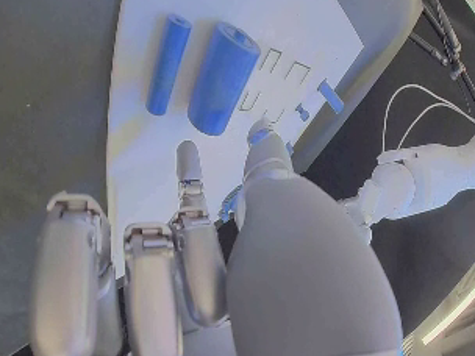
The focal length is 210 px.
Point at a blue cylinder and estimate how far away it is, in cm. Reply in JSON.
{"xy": [228, 61], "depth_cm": 12.1}
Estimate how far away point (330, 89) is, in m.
0.272
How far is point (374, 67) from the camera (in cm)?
46.0
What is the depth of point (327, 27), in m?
0.195
